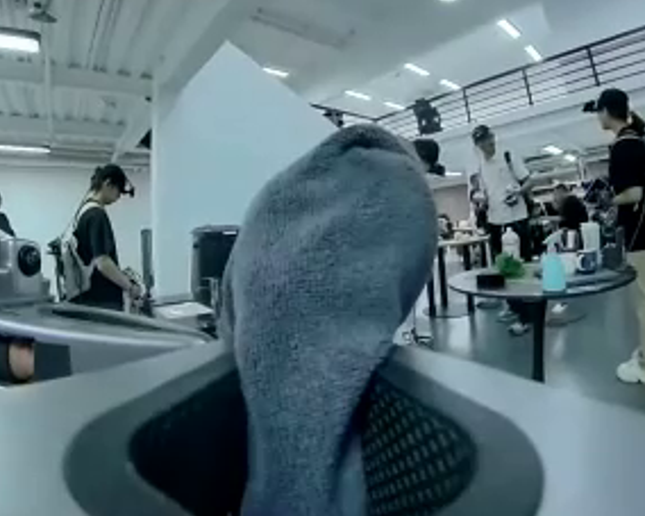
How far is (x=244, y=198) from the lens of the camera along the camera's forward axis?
147.38 inches

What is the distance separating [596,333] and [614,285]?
1.642 m

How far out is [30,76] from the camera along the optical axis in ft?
7.291

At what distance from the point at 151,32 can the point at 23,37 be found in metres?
1.007

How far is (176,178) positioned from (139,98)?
98.6 centimetres

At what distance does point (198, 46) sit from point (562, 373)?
3211 millimetres

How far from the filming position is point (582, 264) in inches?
46.91

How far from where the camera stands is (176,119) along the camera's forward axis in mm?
2967

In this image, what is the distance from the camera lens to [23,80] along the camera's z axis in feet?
7.209

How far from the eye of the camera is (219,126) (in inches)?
135.20

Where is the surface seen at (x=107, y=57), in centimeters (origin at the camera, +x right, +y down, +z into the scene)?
(-196.9, -169.5, 242.1)

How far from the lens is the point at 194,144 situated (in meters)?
3.195

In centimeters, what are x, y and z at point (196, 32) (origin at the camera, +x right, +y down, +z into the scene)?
(-89.2, -150.9, 193.8)

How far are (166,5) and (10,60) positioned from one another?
5.661ft

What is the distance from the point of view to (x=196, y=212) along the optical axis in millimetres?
3301

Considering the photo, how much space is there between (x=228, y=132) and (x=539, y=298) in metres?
3.387

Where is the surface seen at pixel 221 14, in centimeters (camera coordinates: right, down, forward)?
(-64.5, -147.4, 172.1)

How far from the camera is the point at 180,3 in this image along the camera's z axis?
1845 mm
